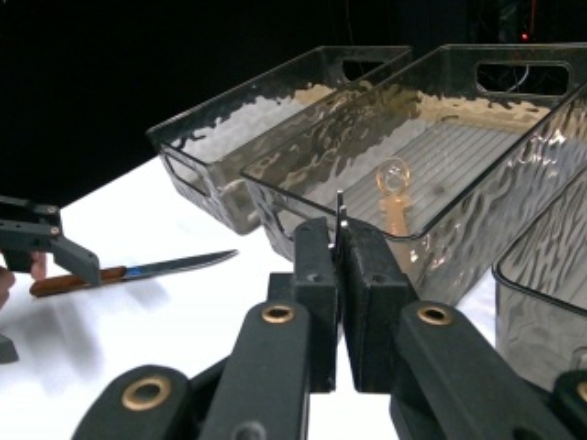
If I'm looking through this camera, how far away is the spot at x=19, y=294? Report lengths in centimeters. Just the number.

39.1

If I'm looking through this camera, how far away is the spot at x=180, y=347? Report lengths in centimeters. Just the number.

27.6

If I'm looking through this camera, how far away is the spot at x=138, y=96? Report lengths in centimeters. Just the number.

105.6

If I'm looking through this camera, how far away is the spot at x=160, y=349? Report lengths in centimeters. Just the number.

28.0

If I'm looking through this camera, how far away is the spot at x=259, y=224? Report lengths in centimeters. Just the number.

36.6

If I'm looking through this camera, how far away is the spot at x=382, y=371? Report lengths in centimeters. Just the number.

7.9

